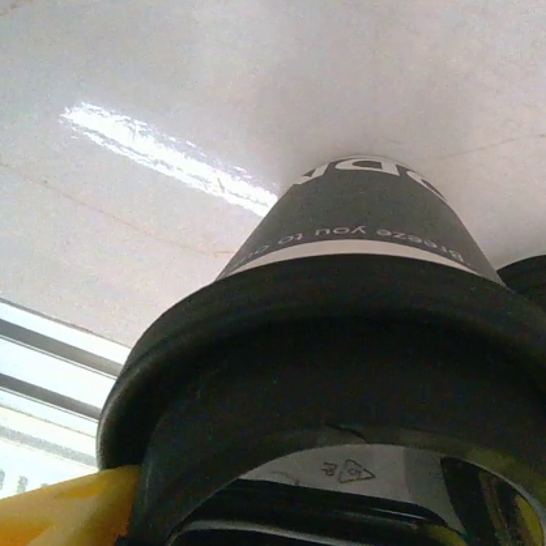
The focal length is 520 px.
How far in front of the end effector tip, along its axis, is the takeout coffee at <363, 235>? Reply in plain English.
In the gripper's forward direction, the gap from the tips to the takeout coffee at <363, 235> measures 2 cm.
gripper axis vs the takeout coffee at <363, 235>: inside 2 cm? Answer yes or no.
no
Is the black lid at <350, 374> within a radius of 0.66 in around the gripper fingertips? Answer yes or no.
no
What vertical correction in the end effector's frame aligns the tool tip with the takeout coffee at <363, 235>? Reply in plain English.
The up/down move of the end effector in its own frame that lines it up with the takeout coffee at <363, 235> is 4 cm up.
